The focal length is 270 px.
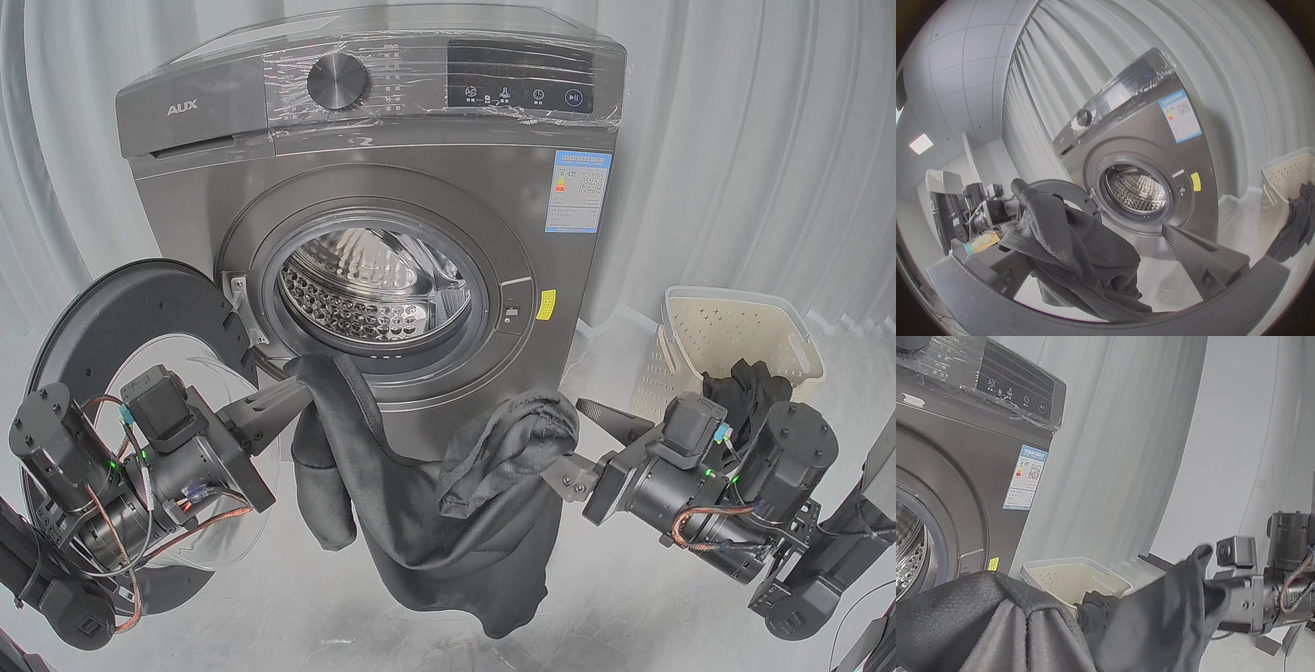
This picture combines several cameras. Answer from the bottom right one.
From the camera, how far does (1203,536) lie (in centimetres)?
245.8

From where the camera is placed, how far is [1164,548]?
8.499 feet

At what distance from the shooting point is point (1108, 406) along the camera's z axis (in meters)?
1.288

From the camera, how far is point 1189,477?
2.506 m

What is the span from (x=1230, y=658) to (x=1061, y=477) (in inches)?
54.11

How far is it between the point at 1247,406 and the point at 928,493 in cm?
267.3

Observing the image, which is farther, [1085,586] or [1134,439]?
[1134,439]

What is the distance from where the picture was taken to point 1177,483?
8.353 ft

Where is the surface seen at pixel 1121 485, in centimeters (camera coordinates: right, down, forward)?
(9.9, -11.2, 168.1)

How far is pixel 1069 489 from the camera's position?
4.135ft

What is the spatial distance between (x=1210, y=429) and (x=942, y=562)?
2.529 metres

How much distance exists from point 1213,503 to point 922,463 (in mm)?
2462

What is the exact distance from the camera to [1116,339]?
3.845ft

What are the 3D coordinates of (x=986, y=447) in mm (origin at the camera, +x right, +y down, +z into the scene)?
(-164, -78, 341)

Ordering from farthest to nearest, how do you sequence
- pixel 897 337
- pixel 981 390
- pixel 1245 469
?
pixel 1245 469, pixel 981 390, pixel 897 337

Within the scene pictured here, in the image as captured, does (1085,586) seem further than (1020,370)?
Yes

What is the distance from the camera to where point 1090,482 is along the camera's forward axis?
138.6 cm

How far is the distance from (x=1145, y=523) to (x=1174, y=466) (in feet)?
1.868

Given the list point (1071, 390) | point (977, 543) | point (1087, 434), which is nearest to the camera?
point (977, 543)

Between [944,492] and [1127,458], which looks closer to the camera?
[944,492]

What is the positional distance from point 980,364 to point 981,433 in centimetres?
9.5

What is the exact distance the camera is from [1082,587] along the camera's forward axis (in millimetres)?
1100

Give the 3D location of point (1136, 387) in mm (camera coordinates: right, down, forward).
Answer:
(203, -651, 1458)
